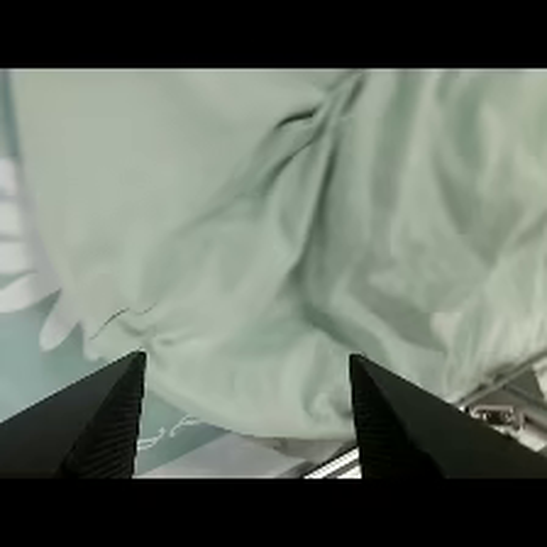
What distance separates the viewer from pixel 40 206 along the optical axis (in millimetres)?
246

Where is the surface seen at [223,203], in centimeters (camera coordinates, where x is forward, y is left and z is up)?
(29.2, 1.6, 3.9)

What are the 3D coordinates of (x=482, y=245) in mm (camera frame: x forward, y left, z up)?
(406, -157, 26)

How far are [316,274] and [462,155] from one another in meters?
0.13

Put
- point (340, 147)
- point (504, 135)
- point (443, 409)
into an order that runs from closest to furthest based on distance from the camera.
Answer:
point (443, 409), point (340, 147), point (504, 135)

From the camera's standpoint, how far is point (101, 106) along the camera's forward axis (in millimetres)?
250

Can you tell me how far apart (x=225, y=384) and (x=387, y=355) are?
0.12 meters

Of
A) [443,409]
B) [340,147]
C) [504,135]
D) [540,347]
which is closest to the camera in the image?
[443,409]

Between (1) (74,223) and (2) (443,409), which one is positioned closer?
(2) (443,409)

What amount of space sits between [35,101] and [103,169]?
38mm

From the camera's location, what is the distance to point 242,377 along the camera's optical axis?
0.33m

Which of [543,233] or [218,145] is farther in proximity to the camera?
[543,233]

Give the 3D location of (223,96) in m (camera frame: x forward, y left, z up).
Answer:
(0.278, 0.015, 0.088)

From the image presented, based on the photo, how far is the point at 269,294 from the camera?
0.32 metres

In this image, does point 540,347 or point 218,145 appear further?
point 540,347

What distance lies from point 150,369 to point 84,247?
2.81 inches

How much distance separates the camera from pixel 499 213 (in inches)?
16.01

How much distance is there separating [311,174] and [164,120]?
0.09 meters

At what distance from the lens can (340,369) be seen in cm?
35.6

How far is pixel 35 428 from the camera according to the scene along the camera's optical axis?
0.274ft

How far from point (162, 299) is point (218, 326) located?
0.121ft

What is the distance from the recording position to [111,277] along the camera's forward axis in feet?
0.89

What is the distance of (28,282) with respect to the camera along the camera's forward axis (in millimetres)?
251
